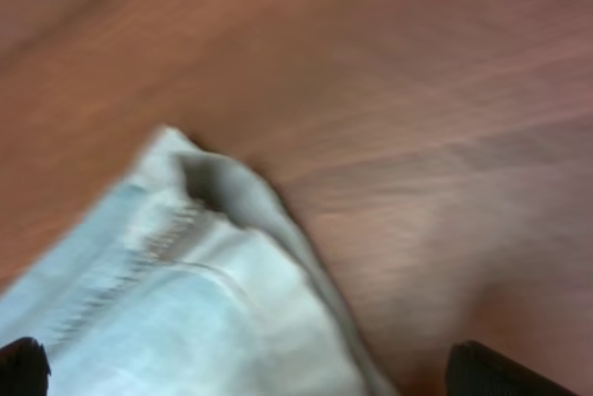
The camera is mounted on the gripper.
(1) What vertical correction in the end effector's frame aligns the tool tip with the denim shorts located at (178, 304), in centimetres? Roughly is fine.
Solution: 6 centimeters down
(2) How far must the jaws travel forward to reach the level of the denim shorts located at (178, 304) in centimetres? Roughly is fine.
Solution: 10 centimeters
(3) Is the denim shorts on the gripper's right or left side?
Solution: left
